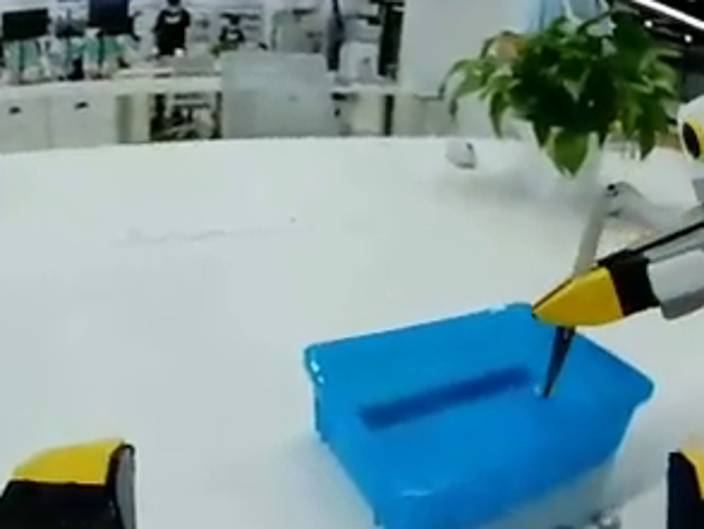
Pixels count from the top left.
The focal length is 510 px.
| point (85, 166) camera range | 0.833 meters |
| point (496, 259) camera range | 0.552 meters |
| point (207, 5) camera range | 4.511 meters |
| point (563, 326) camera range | 0.257 meters |
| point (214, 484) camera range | 0.246 meters |
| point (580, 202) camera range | 0.761 meters |
